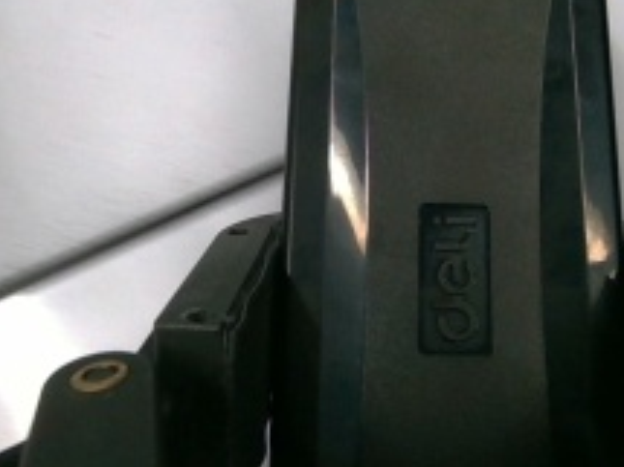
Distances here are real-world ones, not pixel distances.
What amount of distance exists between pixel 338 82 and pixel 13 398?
81 millimetres

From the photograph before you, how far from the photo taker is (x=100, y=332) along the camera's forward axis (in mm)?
119

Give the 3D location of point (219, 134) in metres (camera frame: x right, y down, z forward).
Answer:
(-0.018, -0.020, 0.129)

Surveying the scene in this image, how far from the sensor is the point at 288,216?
0.083 meters

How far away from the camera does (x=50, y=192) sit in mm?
128

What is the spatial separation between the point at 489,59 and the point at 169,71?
74 mm

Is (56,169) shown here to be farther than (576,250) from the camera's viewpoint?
Yes

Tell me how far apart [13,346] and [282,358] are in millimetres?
64

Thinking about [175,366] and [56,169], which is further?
[56,169]

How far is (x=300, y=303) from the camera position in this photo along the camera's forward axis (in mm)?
80

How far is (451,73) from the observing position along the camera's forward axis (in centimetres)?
8.3

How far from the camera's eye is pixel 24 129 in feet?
0.431

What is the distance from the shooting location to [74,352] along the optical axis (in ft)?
0.389

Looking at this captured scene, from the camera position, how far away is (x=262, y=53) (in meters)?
0.133

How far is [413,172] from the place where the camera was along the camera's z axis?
8.1 centimetres

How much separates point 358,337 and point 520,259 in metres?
0.023

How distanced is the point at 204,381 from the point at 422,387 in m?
0.027

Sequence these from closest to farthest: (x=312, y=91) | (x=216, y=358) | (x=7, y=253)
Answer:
(x=216, y=358)
(x=312, y=91)
(x=7, y=253)

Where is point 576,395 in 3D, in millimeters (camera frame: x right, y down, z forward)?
(32, 20, 75)

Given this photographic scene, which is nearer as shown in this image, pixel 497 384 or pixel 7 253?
pixel 497 384

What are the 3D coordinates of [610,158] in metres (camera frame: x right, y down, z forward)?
(0.039, -0.010, 0.079)

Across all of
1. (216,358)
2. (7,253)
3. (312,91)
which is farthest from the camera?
(7,253)

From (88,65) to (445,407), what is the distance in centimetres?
10.2
